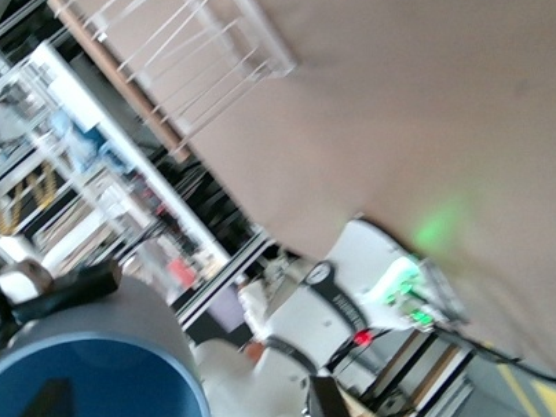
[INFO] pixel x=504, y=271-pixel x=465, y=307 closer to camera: pixel x=504, y=271
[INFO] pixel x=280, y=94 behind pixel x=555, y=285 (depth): 0.17 m
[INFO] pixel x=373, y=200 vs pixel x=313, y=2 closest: pixel x=313, y=2
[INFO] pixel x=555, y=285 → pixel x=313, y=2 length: 0.42 m
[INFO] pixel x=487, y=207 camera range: 0.62 m
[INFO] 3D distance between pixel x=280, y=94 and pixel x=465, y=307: 0.45 m
